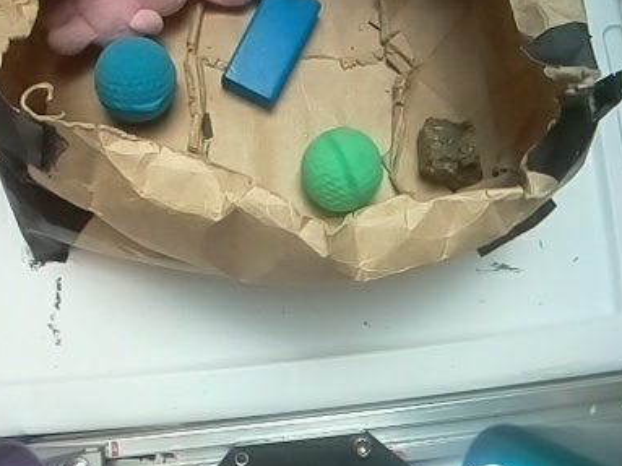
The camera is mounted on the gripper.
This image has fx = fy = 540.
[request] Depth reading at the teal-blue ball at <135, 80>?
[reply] The teal-blue ball at <135, 80> has a depth from the camera of 24.2 cm.
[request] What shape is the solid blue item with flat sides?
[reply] A rectangular block
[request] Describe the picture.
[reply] An open brown paper container with dark patches on its sides holds two textured balls, a blue block, a brown rock-like lump and something pink and soft, all on a white surface.
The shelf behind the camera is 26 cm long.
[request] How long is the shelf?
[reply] 26 cm
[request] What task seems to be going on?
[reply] Perhaps picking objects from a container
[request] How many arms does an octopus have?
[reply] Eight
